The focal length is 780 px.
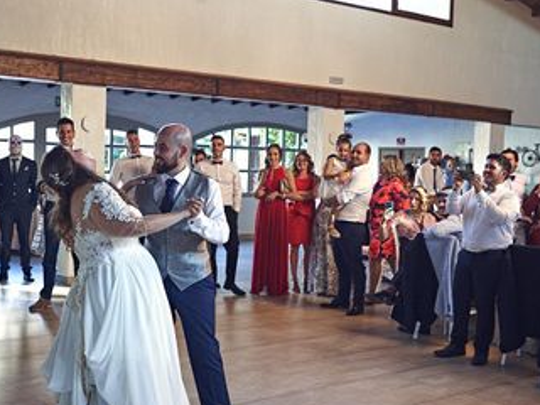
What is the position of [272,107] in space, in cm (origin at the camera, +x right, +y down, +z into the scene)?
(5, -195, 1608)

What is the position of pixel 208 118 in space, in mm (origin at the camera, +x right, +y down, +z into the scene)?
(-1205, -1627, 15283)

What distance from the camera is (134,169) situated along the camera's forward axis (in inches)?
273

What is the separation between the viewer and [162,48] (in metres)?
9.32

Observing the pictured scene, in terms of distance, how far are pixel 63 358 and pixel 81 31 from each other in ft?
20.2

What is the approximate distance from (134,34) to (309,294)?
3.61 metres

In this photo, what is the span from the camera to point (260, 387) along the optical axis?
4806 mm

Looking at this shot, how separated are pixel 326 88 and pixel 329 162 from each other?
3.34 meters

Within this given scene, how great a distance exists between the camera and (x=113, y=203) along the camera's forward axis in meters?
3.15

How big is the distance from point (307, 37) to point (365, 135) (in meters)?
8.77

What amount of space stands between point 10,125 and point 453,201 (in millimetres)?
9272

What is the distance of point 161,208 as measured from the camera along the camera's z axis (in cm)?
345

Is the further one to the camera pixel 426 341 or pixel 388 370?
pixel 426 341

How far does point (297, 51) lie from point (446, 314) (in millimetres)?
5321

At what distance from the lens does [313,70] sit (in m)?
10.8

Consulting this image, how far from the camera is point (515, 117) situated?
13511 millimetres

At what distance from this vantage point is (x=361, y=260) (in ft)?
24.6

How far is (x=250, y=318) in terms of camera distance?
706cm

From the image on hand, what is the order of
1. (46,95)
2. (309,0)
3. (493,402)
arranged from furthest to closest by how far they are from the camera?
(46,95)
(309,0)
(493,402)

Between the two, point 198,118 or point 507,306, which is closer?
point 507,306

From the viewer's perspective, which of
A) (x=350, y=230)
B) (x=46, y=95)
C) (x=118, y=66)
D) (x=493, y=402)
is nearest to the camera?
(x=493, y=402)

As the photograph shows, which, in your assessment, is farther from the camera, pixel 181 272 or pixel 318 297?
pixel 318 297

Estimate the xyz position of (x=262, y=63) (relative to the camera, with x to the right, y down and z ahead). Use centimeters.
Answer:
(-10, -182, 1026)
